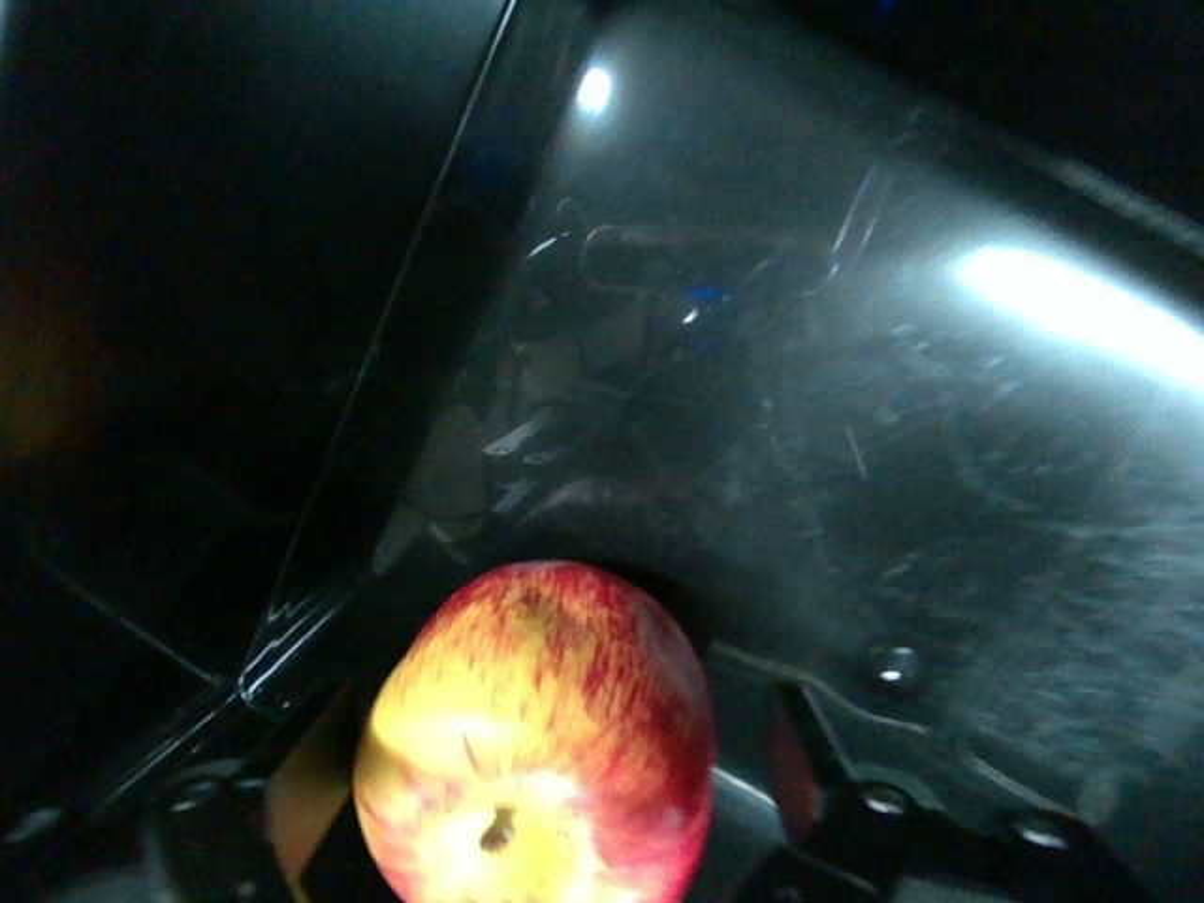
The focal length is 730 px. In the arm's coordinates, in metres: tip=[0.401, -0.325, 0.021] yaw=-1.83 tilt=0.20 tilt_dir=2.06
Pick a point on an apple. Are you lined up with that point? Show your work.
Apple: at (537, 744)
Spot straight below the gripper: (562, 735)
Error right in the picture ≈ 0.006 m (measured in the arm's xy plane; from this camera angle, the point appears left of the landing spot)
Error up in the picture ≈ 0.027 m
Picture right, in the arm's axes = (cos(yaw), sin(yaw)) = (cos(-1.83), sin(-1.83)) = (-0.256, -0.967)
Picture up, in the arm's axes = (-sin(yaw), cos(yaw)) = (0.967, -0.256)
Move = error right · picture right + error up · picture up = 0.006 · (-0.256, -0.967) + 0.027 · (0.967, -0.256) = (0.025, -0.013) m
Target = tip + move = (0.401, -0.325) + (0.025, -0.013) = (0.426, -0.338) m
Length of the move = √(0.025² + (-0.013)²) = 0.028 m
Lined up (within 0.02 m)? 0.028 ≥ 0.02, so no
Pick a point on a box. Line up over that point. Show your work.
Box: at (1052, 303)
Spot straight below the gripper: (562, 735)
Error right in the picture ≈ 0.104 m
Error up in the picture ≈ 0.093 m
Picture right, in the arm's axes = (cos(yaw), sin(yaw)) = (cos(-1.83), sin(-1.83)) = (-0.256, -0.967)
Picture up, in the arm's axes = (-sin(yaw), cos(yaw)) = (0.967, -0.256)
Move = error right · picture right + error up · picture up = 0.104 · (-0.256, -0.967) + 0.093 · (0.967, -0.256) = (0.063, -0.124) m
Target = tip + move = (0.401, -0.325) + (0.063, -0.124) = (0.464, -0.449) m
Length of the move = √(0.063² + (-0.124)²) = 0.139 m
Lined up before the move (within 0.02 m)? 0.139 ≥ 0.02, so no
